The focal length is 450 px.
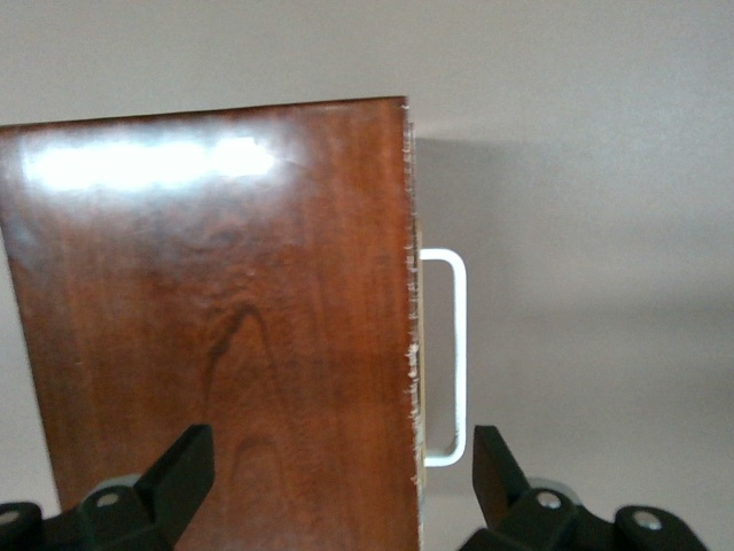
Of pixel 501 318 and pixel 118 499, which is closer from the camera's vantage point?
pixel 118 499

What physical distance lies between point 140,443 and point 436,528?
375 millimetres

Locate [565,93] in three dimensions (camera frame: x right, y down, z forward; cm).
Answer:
(18.6, -17.8, 42.0)

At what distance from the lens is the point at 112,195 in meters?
0.264

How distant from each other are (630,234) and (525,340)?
0.147 metres

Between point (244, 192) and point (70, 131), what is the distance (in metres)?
0.111

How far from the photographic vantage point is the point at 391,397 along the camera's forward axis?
0.271 meters

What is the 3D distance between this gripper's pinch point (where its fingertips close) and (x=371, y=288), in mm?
111

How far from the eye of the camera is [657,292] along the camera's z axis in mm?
447

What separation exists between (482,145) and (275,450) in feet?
1.094

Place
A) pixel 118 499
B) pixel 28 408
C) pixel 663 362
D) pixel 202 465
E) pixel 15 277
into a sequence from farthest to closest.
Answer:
pixel 28 408, pixel 663 362, pixel 15 277, pixel 202 465, pixel 118 499

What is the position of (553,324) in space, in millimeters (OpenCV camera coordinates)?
(191, 46, 464)

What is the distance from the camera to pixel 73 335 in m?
0.286

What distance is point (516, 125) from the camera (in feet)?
1.411

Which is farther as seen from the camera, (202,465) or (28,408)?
(28,408)

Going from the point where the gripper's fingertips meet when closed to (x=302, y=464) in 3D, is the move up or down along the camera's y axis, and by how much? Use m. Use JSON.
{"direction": "down", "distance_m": 0.057}

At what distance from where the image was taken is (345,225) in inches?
9.95

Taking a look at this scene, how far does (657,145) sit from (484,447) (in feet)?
1.359

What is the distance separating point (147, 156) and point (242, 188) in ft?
0.196

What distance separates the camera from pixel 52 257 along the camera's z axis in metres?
0.277

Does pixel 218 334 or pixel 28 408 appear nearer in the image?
pixel 218 334

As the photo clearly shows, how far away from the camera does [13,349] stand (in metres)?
0.545

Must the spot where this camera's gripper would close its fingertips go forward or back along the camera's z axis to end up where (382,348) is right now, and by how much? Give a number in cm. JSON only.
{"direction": "forward", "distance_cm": 10.1}

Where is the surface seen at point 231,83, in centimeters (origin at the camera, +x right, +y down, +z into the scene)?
(-14.2, -20.0, 44.9)

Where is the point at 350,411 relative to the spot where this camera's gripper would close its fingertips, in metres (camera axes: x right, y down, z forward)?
(-0.002, 0.019, 0.112)

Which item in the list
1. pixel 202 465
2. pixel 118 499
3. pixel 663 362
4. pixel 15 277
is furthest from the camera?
pixel 663 362

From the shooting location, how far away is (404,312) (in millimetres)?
260
